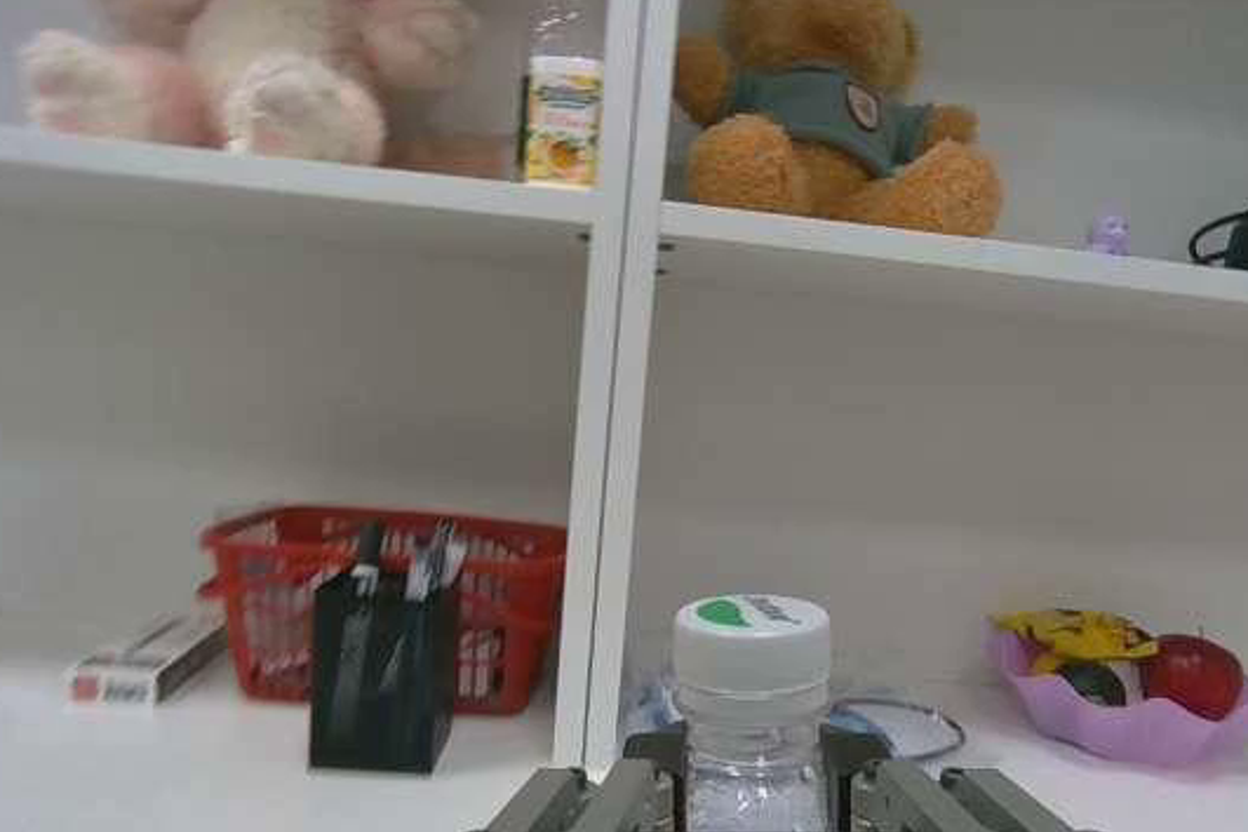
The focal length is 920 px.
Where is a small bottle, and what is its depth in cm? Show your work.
Pixel: (562, 90)
Endpoints: (528, 76), (603, 81)
Span in the image = √((603 − 528)² + (81 − 76)²) = 75 px
Physical span ≈ 4.4 cm
Depth = focal length × physical span ÷ span in the image = 920 × 4.4 ÷ 75 = 54.0 cm
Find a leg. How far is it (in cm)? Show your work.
Pixel: (746, 165)
Endpoints: (689, 164), (802, 164)
Span in the image = 802 − 689 = 113 px
Physical span ≈ 6.7 cm
Depth = focal length × physical span ÷ span in the image = 920 × 6.7 ÷ 113 = 54.5 cm
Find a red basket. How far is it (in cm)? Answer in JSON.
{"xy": [276, 558], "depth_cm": 59.6}
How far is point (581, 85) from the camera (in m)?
0.535
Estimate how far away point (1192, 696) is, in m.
0.711
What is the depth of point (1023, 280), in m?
0.565
